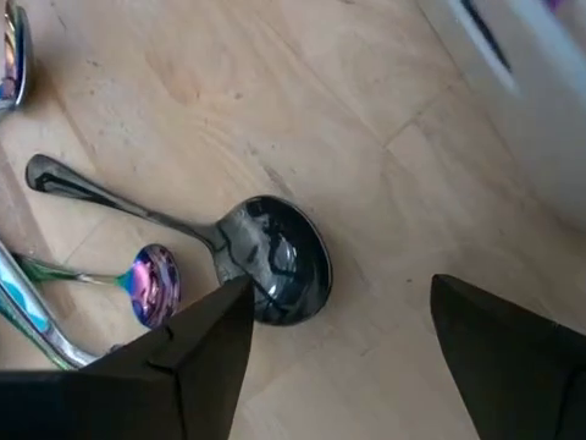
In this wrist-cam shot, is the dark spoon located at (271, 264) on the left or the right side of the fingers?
left
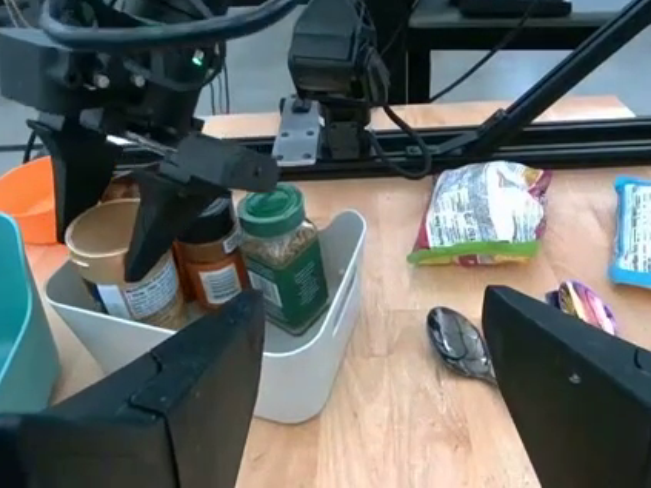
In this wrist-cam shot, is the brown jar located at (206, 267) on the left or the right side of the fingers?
left
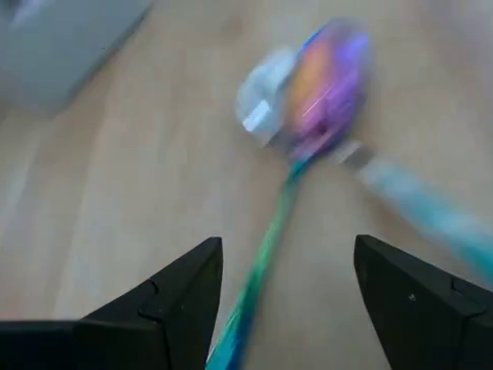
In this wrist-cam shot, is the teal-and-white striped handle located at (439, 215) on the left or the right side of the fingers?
right
